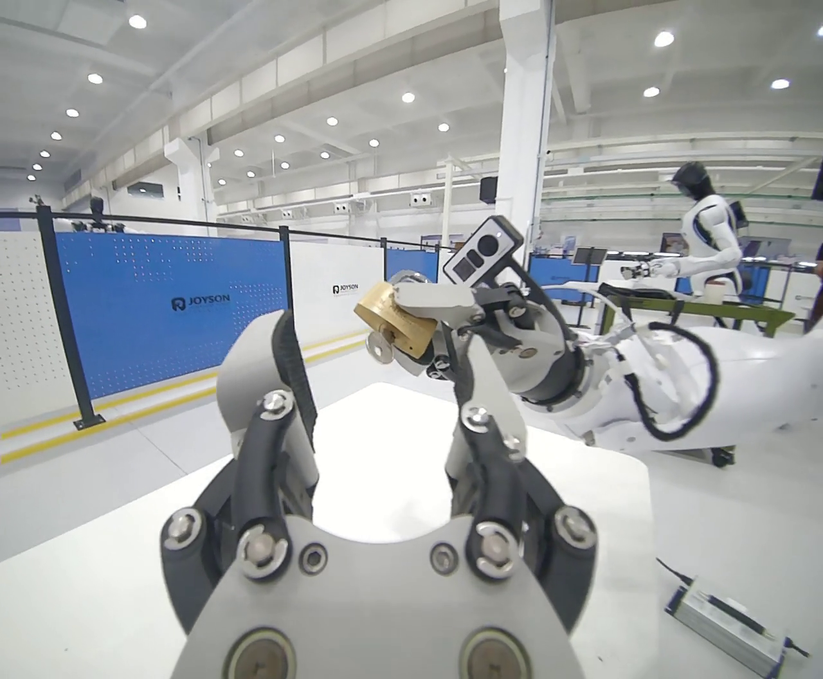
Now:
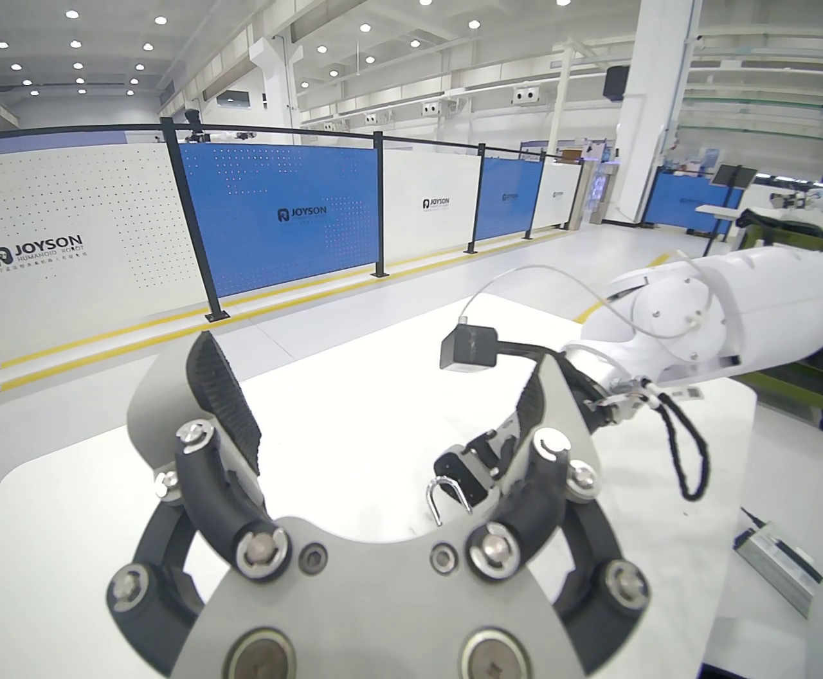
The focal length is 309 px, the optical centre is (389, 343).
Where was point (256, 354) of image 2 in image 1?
[135, 467]
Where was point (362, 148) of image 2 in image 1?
[268, 240]
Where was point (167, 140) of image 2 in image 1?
[42, 229]
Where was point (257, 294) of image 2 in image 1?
[144, 391]
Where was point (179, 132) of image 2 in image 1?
[59, 221]
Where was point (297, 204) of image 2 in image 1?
[196, 292]
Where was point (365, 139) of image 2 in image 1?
[276, 232]
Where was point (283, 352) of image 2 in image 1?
[167, 461]
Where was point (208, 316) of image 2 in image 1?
[77, 423]
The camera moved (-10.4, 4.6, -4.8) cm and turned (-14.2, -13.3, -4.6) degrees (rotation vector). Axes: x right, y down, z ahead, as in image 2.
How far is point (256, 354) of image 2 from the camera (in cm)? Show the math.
Match in image 1: (135, 467)
Lens distortion: too large to triangulate
Depth ≈ 166.6 cm
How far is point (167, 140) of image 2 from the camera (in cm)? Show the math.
Match in image 1: (42, 229)
Lens distortion: too large to triangulate
Depth ≈ 151.8 cm
